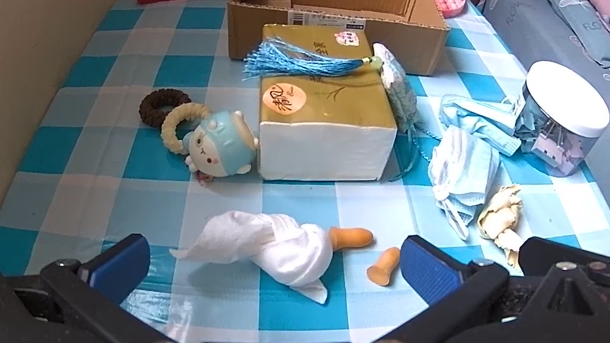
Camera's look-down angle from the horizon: 50°
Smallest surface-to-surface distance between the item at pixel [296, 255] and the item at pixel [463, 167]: 10 cm
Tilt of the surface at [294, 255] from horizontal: 33°
